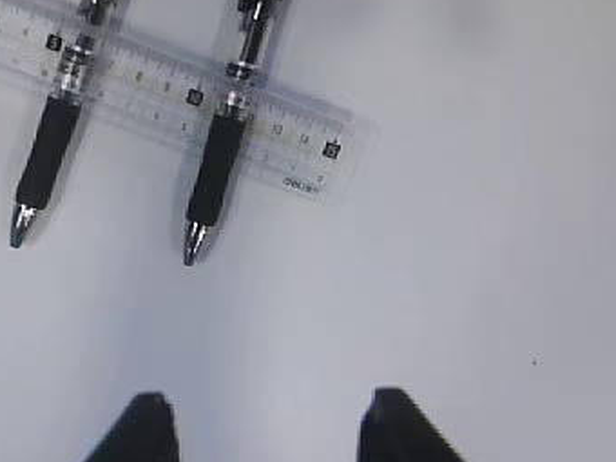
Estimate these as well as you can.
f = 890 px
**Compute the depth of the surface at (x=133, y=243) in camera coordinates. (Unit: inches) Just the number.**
12.4

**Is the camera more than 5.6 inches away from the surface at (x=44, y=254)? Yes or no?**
yes

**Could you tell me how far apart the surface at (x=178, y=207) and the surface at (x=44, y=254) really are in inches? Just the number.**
2.0

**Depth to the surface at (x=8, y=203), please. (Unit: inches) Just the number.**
12.3

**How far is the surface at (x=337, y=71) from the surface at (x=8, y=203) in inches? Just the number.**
5.0

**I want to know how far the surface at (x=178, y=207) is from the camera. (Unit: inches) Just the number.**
12.4

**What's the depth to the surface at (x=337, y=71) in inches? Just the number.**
12.3

